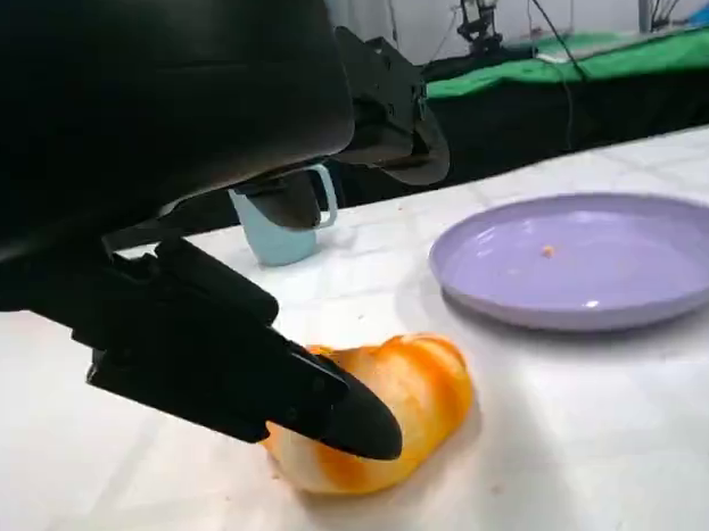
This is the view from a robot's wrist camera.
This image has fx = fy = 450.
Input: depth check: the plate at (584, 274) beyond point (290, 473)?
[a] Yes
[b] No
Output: a
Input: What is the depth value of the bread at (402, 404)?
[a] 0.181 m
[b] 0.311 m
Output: a
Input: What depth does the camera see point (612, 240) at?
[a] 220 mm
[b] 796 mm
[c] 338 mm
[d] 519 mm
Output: c
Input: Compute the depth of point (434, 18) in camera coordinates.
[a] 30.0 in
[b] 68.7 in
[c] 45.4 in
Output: b
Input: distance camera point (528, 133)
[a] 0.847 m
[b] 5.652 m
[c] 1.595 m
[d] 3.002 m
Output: a
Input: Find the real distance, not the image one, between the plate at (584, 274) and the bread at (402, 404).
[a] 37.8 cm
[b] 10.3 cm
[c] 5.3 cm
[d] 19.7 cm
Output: d
